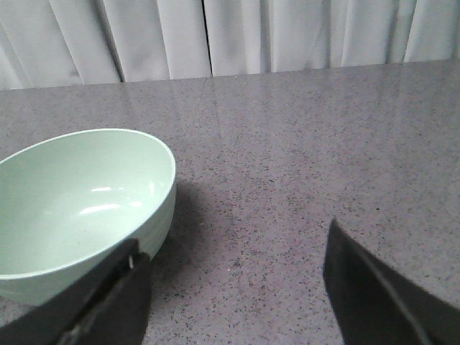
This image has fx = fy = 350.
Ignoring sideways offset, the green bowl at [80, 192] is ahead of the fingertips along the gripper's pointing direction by 27 centimetres.
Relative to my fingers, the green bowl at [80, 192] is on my left.
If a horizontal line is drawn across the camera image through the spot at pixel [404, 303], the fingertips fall above it.
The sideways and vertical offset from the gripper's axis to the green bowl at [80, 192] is 17 centimetres left and 10 centimetres down.
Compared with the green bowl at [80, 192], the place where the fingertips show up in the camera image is lower.
